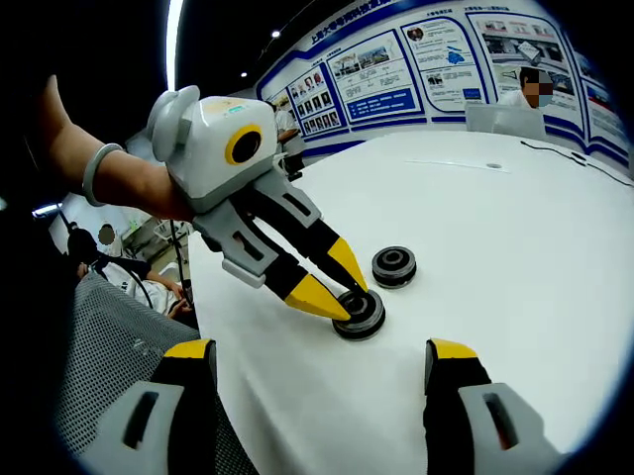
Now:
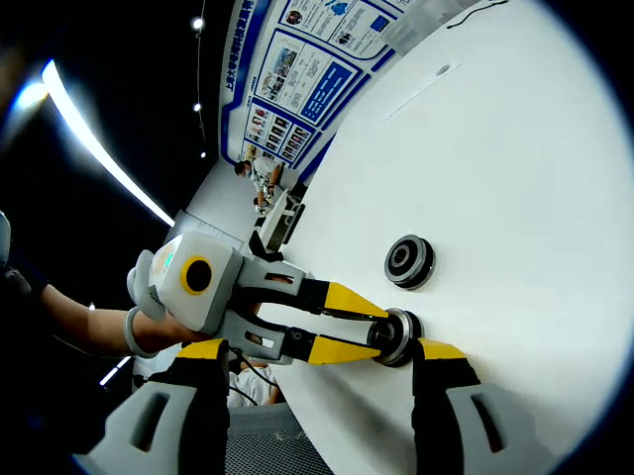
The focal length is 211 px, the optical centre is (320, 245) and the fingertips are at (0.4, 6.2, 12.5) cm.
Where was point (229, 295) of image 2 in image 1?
[239, 187]
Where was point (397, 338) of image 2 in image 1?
[366, 313]
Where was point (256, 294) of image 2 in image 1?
[262, 204]
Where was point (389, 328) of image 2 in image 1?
[363, 302]
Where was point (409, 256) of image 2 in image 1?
[399, 262]
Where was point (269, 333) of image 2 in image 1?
[262, 247]
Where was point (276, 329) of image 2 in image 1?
[272, 246]
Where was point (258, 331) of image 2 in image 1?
[250, 237]
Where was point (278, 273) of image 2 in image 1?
[297, 200]
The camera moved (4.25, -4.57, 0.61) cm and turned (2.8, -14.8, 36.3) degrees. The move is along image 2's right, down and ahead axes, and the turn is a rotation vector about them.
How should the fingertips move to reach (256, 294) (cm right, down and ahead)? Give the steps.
Same point in image 1: (262, 204)
Lens distortion: small
With the camera's turn undone = (262, 204) rotated by (-2.8, 14.8, -36.3) degrees = (306, 239)
Shift in y = 239 - 294 = -55 px
Pixels from centre = 239 - 245 = -6 px
Depth = (focal length × move down - pixels from centre × move ahead) / shift = (211 × (-4.57) - (-6) × 0.61) / (-55) = (-964.27 - (-3.66)) / (-55) = -960.61 / (-55) = 17.5 cm
Right of the camera ≈ -5.7 cm
Down from the camera ≈ 4.3 cm
From the fingertips = (right, down, depth) - fingertips = (-5.7, 4.3, 17.5) - (0.4, 6.2, 12.5) = (-6.1, -1.9, 5.0) cm
Would closing now pinch that exact spot? no
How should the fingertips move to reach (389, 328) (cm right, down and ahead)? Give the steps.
Same point in image 1: (363, 302)
Lens distortion: too large to triangulate
Depth ≈ 13.1 cm
Right of the camera ≈ 4.7 cm
Down from the camera ≈ 5.7 cm
From the fingertips = (right, down, depth) - fingertips = (4.7, 5.7, 13.1) - (0.4, 6.2, 12.5) = (4.3, -0.5, 0.6) cm
Would closing now pinch that exact spot? maybe
